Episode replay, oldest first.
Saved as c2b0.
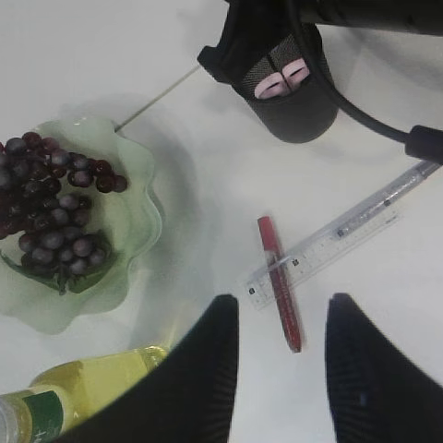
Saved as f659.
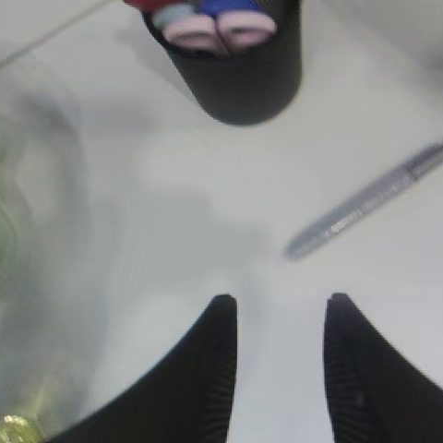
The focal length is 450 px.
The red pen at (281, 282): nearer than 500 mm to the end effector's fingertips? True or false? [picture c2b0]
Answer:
True.
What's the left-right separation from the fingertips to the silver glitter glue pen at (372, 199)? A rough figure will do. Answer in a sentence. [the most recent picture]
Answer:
The left/right displacement of the silver glitter glue pen at (372, 199) relative to the tool tip is 63 mm right.
